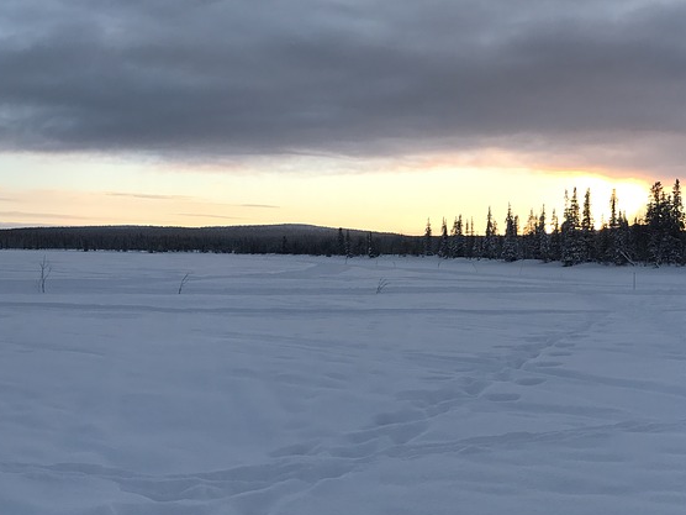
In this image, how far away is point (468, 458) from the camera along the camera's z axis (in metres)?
7.70

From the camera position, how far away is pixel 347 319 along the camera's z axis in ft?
69.0

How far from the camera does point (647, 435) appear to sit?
328 inches

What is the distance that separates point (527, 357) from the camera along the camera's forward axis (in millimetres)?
14188

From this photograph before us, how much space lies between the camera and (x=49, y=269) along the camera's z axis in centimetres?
4425
